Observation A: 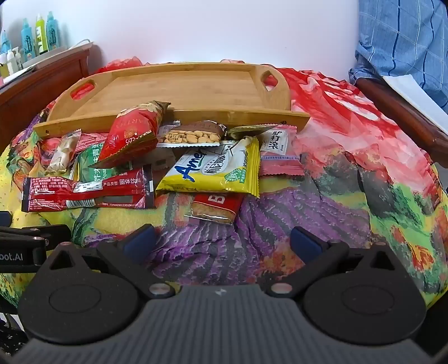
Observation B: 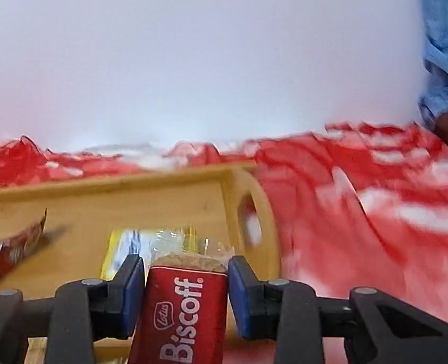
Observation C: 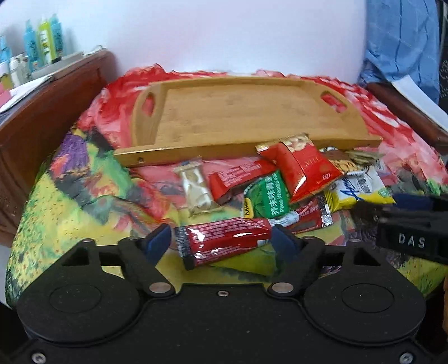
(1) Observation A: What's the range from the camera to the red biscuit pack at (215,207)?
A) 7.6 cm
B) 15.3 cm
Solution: B)
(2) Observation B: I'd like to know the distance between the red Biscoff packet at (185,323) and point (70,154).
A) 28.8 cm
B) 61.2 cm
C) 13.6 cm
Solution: B)
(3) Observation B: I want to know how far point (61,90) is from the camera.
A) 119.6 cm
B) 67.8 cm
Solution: B)
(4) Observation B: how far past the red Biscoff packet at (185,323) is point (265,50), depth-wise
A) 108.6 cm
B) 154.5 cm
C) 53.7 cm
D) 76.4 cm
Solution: C)
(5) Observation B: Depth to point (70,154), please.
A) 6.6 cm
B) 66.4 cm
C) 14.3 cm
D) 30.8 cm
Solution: B)
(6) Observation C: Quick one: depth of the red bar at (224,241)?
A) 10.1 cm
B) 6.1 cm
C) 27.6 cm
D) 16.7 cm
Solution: D)
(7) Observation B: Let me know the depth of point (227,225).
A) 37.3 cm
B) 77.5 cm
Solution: A)
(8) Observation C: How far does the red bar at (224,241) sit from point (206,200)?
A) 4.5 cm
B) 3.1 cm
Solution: A)
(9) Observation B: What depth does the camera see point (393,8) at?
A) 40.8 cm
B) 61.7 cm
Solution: B)
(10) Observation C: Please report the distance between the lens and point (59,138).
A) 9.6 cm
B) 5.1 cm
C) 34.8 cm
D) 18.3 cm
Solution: C)
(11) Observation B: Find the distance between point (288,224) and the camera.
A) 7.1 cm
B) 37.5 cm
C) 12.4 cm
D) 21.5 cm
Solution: B)
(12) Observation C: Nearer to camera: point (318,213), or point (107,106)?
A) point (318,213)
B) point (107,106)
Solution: A)
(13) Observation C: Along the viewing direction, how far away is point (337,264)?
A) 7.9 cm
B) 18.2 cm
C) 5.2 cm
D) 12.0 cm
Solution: A)
